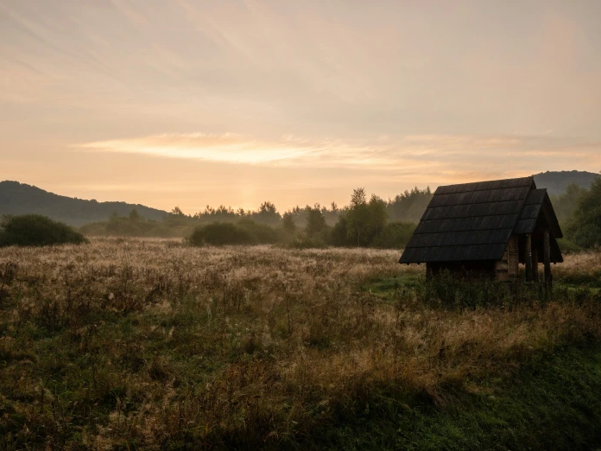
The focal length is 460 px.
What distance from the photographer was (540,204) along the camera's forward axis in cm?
1804

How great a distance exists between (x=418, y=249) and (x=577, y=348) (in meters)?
8.78

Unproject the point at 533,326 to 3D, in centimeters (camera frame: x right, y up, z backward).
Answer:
(588, -254, -1160)

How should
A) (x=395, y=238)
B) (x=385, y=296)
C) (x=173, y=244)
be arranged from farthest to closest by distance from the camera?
(x=395, y=238) > (x=173, y=244) > (x=385, y=296)

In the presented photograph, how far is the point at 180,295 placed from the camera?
13895mm

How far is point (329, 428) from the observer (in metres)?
6.58

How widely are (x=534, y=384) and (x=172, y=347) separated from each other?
7.34 m

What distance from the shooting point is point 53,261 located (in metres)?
19.8

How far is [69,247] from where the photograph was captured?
30424 mm

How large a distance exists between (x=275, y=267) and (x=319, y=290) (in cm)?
782

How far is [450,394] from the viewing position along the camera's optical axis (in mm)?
7862

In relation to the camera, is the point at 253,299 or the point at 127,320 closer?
the point at 127,320

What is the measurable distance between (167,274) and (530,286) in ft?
44.3

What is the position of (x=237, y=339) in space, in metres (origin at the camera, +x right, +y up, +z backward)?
(-1.37, -2.45, -9.90)

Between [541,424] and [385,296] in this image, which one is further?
[385,296]

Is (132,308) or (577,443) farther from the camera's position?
(132,308)

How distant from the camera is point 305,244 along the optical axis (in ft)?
181

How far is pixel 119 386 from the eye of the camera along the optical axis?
23.6 feet

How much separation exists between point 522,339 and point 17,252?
81.2ft

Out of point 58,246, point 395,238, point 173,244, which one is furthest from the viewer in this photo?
point 395,238

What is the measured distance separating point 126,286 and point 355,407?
31.6 ft

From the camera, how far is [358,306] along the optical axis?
558 inches

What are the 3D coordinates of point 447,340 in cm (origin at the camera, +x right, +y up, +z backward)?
(309, -242, -963)
